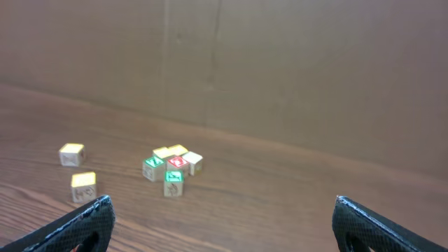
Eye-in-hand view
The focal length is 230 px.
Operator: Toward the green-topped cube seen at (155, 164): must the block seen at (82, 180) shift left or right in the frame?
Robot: right
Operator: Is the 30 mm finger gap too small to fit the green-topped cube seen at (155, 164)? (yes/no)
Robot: yes
